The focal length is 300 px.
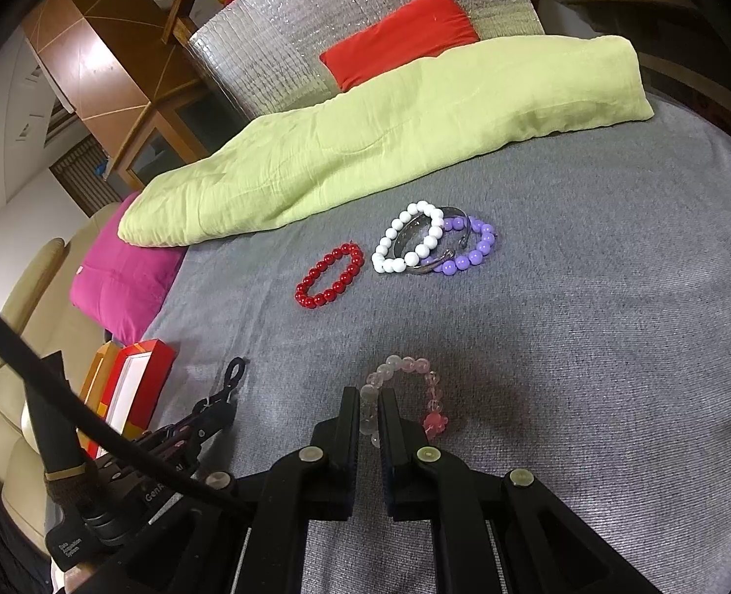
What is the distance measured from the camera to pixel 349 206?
0.333 meters

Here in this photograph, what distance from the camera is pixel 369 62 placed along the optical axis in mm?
615

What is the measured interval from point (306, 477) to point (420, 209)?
204 millimetres

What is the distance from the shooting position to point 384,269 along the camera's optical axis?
0.210 m

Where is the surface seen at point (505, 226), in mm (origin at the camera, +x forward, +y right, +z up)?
(194, 98, 51)

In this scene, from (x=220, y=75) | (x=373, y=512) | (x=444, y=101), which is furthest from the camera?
(x=220, y=75)

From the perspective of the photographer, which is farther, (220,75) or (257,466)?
(220,75)

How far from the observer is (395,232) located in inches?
9.46

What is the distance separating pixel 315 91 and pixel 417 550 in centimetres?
103.7

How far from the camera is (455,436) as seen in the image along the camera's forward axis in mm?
124

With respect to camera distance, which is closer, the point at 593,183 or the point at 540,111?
the point at 593,183

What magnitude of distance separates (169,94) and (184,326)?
832 millimetres

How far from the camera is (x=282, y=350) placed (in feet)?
0.746

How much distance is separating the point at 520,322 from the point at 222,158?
1.967 ft

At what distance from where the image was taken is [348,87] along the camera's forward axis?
688 mm

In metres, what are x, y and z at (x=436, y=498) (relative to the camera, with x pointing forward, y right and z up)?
(0.057, 0.017, -0.046)

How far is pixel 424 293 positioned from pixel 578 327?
0.323 ft

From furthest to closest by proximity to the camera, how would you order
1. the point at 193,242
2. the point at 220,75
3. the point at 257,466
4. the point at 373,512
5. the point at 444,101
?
the point at 220,75 → the point at 193,242 → the point at 444,101 → the point at 257,466 → the point at 373,512

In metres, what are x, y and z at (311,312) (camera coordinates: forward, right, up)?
(0.241, -0.044, -0.013)

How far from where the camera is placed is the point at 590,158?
7.63 inches

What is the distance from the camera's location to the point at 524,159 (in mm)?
235

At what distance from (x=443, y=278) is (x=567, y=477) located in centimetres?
14.0

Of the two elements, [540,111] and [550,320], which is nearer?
[550,320]
